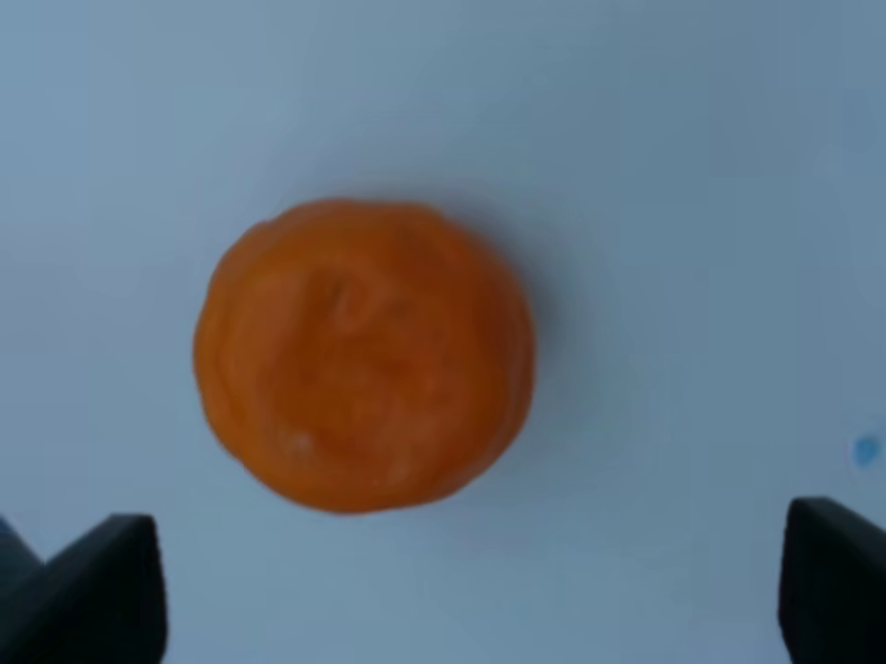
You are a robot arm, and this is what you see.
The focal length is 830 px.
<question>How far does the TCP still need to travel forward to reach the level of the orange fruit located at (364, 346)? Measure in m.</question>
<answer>0.053</answer>
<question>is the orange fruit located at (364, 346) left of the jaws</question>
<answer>yes</answer>
